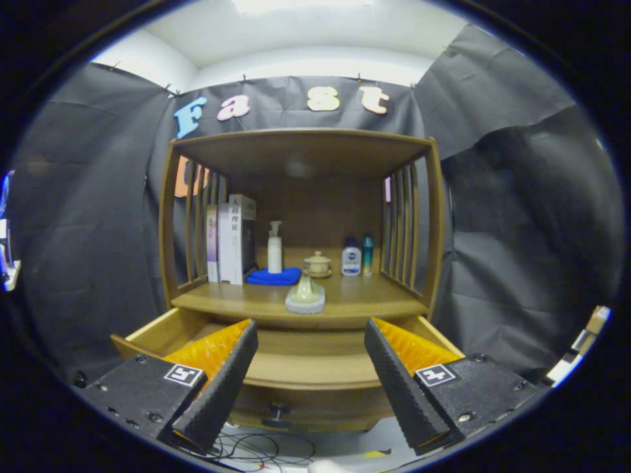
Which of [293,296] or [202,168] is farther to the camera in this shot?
[202,168]

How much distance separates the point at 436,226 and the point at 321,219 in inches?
15.85

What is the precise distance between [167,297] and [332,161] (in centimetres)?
54.1

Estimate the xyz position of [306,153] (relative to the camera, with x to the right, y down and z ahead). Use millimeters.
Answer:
(-21, -226, 466)

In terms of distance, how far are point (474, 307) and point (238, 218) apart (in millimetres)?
978

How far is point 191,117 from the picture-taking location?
97.8 centimetres

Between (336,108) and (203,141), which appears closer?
(203,141)

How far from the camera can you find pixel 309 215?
2.263 feet

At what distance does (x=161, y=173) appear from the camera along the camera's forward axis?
0.965m

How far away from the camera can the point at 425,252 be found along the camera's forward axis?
3.083 ft

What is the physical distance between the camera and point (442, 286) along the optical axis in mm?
887

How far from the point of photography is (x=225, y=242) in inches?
20.74

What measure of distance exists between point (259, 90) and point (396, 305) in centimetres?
155.7

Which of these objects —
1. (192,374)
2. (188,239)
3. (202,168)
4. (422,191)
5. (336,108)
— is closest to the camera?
(192,374)

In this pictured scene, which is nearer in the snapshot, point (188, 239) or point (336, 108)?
point (188, 239)

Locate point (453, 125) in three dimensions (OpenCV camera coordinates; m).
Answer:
(0.667, -0.626, 0.713)

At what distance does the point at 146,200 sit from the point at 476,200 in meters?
1.784

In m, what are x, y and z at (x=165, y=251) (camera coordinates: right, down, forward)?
(-0.299, 0.032, 0.342)

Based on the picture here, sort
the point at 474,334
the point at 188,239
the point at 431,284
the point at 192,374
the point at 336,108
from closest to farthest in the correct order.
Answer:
the point at 192,374, the point at 431,284, the point at 188,239, the point at 474,334, the point at 336,108

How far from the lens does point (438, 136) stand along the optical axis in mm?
881

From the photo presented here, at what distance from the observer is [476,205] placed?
2.458ft

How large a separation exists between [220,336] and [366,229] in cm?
63.4

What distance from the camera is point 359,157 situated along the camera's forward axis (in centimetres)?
47.8
